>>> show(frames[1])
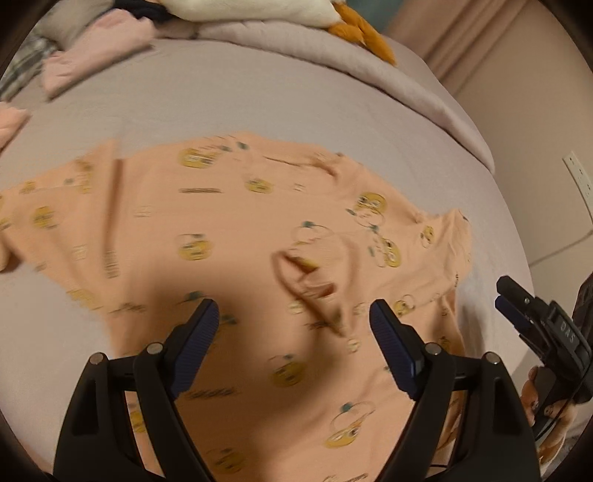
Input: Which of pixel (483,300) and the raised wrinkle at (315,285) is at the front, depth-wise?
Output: The raised wrinkle at (315,285).
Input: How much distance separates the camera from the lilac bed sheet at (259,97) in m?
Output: 0.272 m.
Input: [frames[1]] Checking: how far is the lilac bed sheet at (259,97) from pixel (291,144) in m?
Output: 0.117 m.
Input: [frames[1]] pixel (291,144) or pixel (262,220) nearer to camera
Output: Pixel (262,220).
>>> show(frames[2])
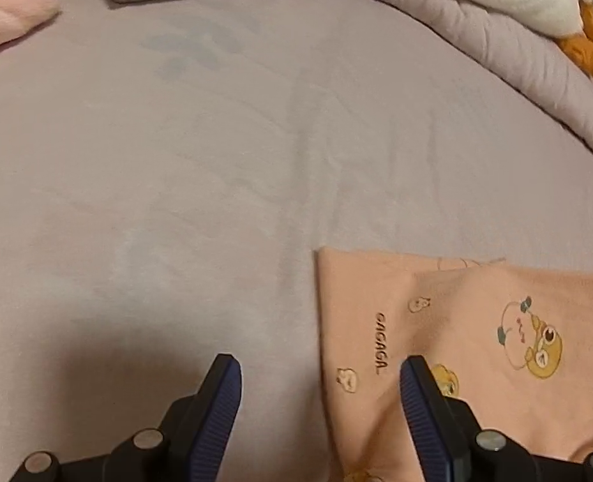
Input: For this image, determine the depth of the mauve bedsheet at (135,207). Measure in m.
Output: 0.196 m.
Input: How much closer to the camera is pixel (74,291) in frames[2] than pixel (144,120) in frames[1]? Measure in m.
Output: 0.026 m.
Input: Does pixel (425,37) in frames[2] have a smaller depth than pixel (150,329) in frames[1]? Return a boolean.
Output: False
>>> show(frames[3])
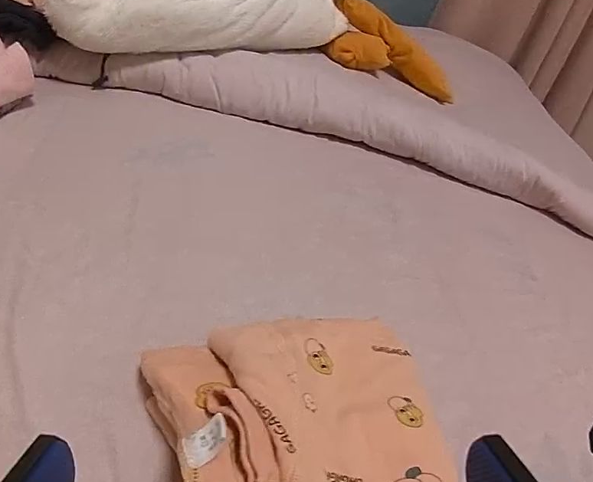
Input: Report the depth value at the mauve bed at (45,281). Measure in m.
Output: 0.324 m.
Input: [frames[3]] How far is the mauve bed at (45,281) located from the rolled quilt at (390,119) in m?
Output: 0.508 m.
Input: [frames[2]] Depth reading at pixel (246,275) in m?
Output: 0.197 m.
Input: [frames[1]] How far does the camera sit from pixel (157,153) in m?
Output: 0.176 m.
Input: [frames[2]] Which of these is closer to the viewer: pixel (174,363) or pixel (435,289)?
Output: Pixel (174,363).
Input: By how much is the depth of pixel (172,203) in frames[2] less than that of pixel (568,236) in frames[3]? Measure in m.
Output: 0.513 m.
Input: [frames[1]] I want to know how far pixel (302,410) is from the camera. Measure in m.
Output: 0.127 m.
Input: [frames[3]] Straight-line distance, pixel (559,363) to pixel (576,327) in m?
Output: 0.100 m.
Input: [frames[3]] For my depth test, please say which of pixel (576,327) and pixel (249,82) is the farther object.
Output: Pixel (249,82).
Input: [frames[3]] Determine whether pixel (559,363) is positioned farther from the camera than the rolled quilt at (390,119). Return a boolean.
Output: False
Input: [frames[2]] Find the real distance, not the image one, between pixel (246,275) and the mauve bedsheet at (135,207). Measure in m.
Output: 0.071 m.
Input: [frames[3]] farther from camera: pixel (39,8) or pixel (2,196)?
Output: Pixel (39,8).
